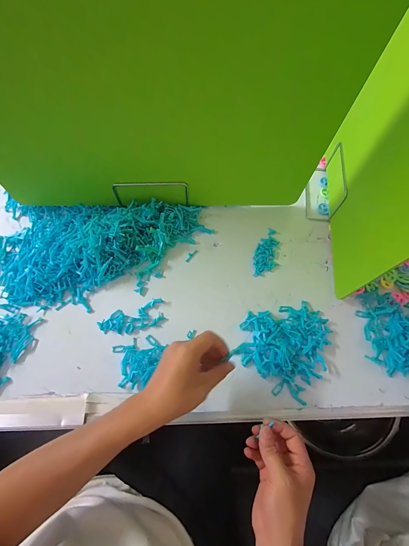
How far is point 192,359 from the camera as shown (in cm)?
35.4

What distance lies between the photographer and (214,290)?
0.55m

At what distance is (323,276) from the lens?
55.8 cm

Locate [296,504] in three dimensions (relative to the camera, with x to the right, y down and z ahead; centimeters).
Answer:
(10.8, 27.3, 32.3)

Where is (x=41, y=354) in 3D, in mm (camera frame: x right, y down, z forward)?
(-294, 147, 491)

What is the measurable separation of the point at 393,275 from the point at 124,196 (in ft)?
1.89

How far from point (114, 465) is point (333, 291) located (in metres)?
0.51

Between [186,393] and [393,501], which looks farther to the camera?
[393,501]

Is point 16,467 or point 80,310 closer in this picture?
point 16,467

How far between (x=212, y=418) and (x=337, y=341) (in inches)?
10.43

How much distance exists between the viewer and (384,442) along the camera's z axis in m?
0.81

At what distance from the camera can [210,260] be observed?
569 mm

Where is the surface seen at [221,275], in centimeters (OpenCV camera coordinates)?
(3.5, 0.6, 55.8)

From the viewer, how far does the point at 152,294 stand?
21.05 inches

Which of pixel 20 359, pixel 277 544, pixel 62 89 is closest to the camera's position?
pixel 277 544

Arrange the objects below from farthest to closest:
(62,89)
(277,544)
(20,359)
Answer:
(20,359), (62,89), (277,544)

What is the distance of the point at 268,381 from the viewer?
1.534ft

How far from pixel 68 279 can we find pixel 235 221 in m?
0.36

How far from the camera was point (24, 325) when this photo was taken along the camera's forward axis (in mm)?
502

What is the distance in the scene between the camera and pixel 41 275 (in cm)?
51.4

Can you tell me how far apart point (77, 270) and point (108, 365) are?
0.620 ft

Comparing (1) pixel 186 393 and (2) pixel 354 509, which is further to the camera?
(2) pixel 354 509

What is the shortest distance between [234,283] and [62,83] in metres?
0.44
